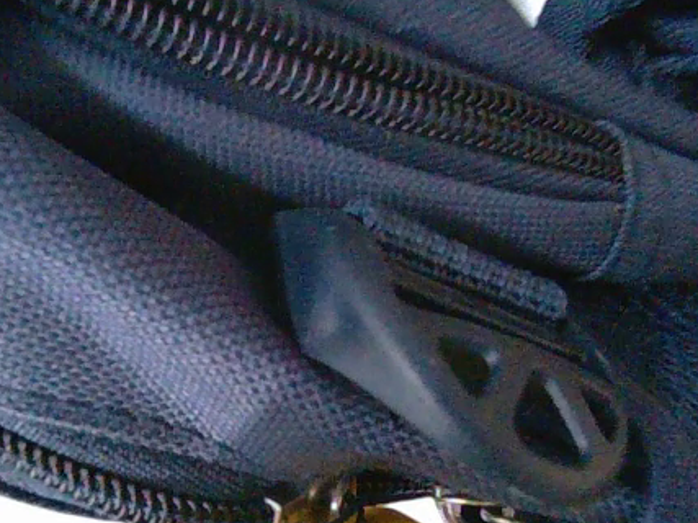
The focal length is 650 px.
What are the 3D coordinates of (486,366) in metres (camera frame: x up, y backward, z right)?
(-0.011, -0.064, 0.014)

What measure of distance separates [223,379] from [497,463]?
27mm

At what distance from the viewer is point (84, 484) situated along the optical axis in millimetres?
62

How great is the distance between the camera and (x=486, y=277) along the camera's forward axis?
0.070 metres

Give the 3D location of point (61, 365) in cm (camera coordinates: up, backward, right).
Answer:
(-0.9, -5.7, -2.6)

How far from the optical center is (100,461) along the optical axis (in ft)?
0.205

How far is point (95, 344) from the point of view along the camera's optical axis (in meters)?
0.056

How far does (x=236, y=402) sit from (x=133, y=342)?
0.036 feet

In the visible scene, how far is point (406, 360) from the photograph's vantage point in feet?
0.192

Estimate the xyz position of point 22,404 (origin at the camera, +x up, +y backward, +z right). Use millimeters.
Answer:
(-13, -57, -30)

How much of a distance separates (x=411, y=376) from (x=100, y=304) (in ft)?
0.093

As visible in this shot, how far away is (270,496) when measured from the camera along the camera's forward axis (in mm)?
69

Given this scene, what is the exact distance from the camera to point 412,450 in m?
0.063

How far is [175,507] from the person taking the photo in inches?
2.55

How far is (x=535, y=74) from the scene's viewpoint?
0.086 m
